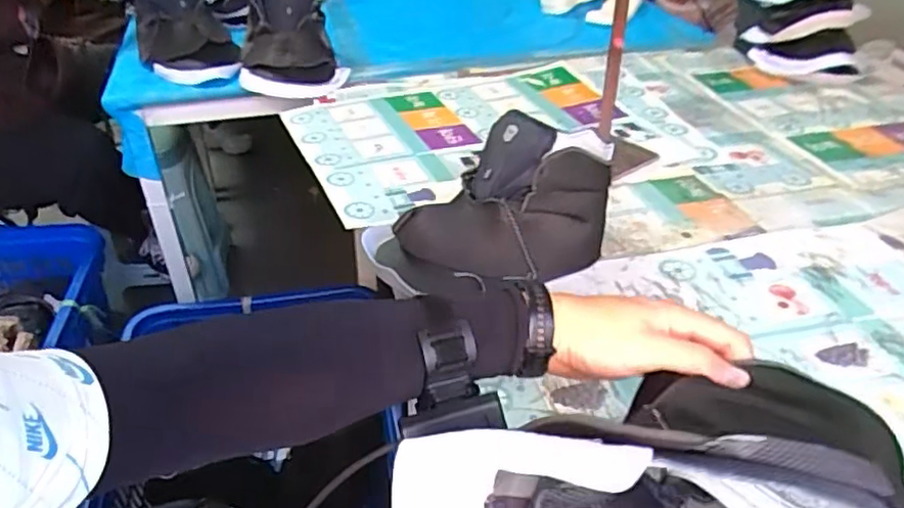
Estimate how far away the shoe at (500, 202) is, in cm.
71.0
